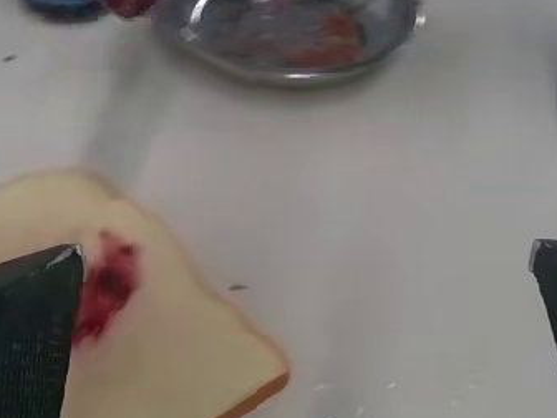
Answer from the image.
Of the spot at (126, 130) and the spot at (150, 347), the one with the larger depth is the spot at (126, 130).
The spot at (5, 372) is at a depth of 2.8 in.
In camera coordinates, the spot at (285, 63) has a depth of 13.0 in.
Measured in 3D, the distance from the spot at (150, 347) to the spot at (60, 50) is 7.5 in.
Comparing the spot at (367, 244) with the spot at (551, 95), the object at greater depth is the spot at (551, 95).
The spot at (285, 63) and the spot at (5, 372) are 10.9 in apart.
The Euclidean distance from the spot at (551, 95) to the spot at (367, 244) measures 5.7 in.
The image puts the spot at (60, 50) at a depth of 13.3 in.
